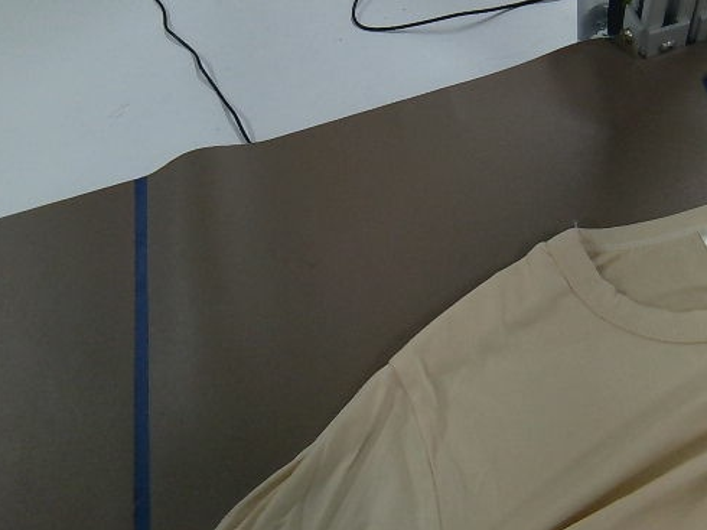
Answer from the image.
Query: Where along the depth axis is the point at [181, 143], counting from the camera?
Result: ~0.664 m
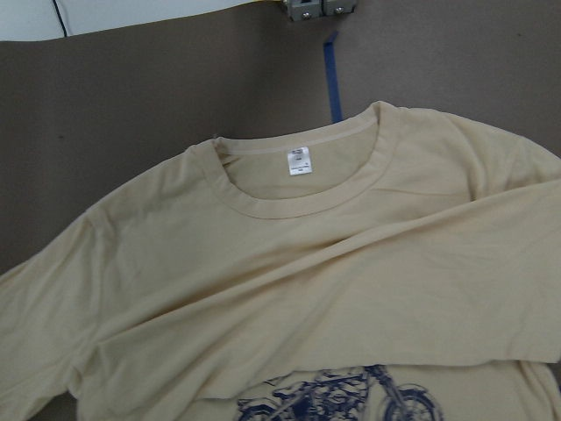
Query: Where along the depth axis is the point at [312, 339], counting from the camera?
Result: ~0.348 m
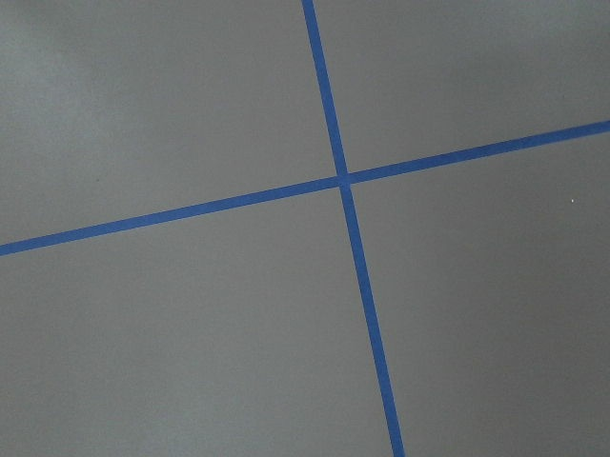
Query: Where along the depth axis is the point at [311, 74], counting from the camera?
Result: ~0.409 m
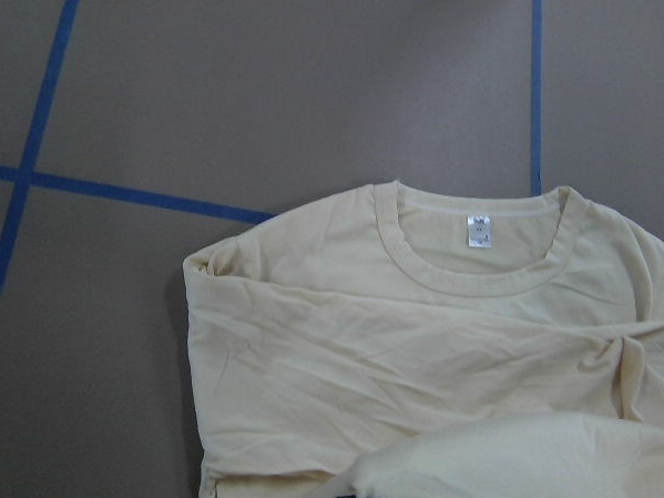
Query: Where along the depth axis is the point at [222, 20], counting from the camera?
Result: ~0.421 m
